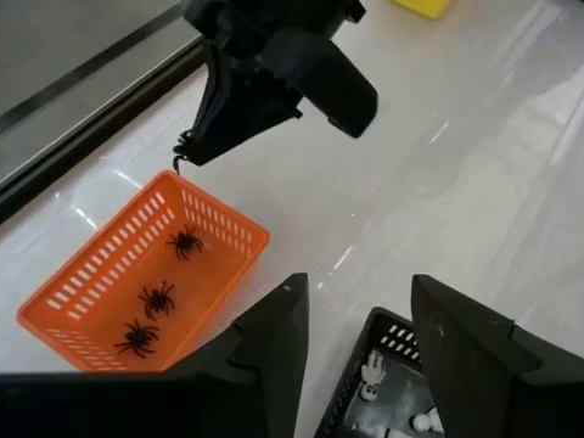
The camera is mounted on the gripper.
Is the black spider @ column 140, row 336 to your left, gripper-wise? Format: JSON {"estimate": true}
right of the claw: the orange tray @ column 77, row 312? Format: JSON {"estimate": false}
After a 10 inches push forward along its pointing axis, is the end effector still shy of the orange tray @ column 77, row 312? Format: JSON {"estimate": false}
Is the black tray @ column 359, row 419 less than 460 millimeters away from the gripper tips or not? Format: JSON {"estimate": true}
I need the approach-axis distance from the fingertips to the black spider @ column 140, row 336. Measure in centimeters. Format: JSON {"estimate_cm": 17.0}
